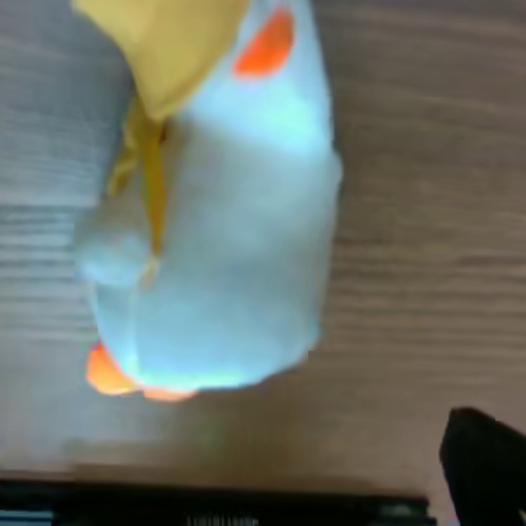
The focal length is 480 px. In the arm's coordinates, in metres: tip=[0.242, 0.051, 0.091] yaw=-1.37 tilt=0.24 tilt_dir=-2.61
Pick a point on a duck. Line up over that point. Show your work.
Duck: at (206, 233)
Spot straight below the gripper: (197, 285)
Offset right in the picture ≈ 0.003 m
Offset up in the picture ≈ 0.014 m
Picture right, in the arm's axes = (cos(yaw), sin(yaw)) = (cos(-1.37), sin(-1.37)) = (0.199, -0.980)
Picture up, in the arm's axes = (-sin(yaw), cos(yaw)) = (0.980, 0.199)
Move = offset right * picture right + offset up * picture up = 0.003 * (0.199, -0.980) + 0.014 * (0.980, 0.199) = (0.014, 0.000) m
Goal = tip + move = (0.242, 0.051) + (0.014, 0.000) = (0.256, 0.051) m
Distance to move = sqrt(0.014^2 + 0.000^2) = 0.014 m
Lined up before the move (within 0.02 m)? 0.014 < 0.02, so yes
